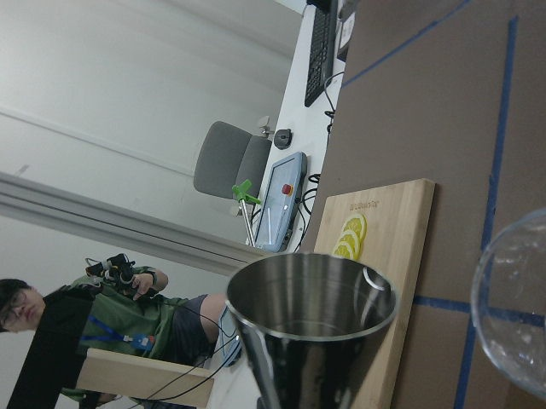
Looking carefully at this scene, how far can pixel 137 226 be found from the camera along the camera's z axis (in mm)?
626

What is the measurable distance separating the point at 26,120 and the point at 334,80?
6.645 feet

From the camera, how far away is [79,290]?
1178 millimetres

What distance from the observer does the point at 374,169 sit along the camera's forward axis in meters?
0.617

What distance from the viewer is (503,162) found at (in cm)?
40.2

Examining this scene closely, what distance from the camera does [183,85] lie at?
2.700 metres

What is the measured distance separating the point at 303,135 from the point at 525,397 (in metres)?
1.008

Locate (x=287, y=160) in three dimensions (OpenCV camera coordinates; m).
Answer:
(0.042, -0.142, 1.217)

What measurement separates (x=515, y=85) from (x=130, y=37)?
2682mm

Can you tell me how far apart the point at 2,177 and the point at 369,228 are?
52.4 centimetres

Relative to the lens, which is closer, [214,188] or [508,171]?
[508,171]

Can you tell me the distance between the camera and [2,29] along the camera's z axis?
2.349 meters

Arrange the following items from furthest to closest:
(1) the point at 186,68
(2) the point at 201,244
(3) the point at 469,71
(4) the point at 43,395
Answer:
1. (1) the point at 186,68
2. (4) the point at 43,395
3. (2) the point at 201,244
4. (3) the point at 469,71

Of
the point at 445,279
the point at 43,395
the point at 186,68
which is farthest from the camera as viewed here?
the point at 186,68

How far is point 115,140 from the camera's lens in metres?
2.506

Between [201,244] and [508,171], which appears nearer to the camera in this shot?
[508,171]

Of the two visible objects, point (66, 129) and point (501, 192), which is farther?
point (66, 129)

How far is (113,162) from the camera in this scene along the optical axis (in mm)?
2493

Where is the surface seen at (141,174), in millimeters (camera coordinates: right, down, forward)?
(-848, -209, 2545)

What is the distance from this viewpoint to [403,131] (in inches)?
22.79

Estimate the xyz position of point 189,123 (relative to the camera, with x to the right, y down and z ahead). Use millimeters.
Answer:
(-566, -568, 2689)

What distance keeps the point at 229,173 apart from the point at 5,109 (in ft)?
4.451

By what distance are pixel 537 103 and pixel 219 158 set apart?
206.0 cm
